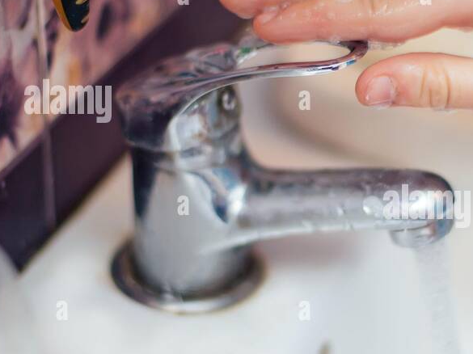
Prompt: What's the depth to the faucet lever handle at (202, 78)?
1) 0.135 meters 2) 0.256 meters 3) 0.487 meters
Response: 3) 0.487 meters

